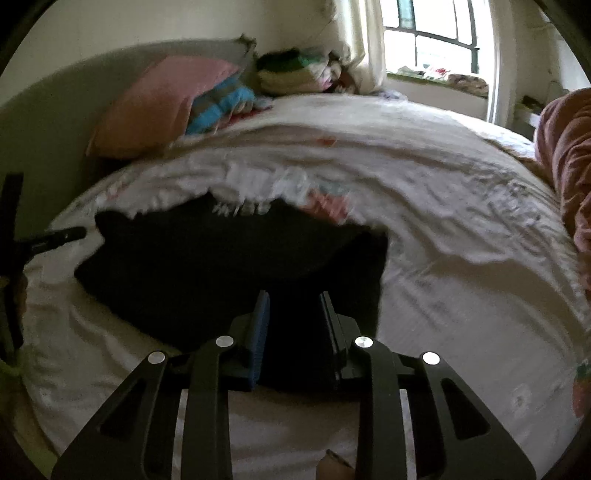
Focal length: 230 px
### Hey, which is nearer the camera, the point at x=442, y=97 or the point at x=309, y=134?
The point at x=309, y=134.

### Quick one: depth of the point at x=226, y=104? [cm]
72.2 cm.

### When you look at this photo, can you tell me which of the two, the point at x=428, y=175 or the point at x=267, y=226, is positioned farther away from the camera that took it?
The point at x=428, y=175.

